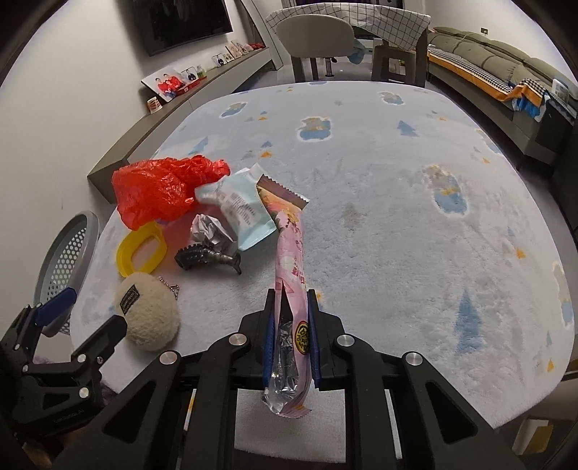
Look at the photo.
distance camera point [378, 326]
0.147 m

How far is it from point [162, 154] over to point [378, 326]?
0.461 m

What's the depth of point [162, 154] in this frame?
0.365 m

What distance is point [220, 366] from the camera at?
0.062 m

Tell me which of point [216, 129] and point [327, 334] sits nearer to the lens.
point [327, 334]

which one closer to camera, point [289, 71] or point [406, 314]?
point [406, 314]

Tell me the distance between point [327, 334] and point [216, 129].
0.418 m

